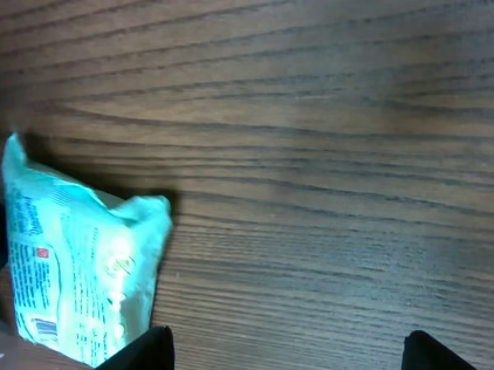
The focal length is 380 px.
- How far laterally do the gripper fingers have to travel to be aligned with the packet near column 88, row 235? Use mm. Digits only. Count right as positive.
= -90
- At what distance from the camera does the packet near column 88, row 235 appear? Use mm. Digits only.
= 166
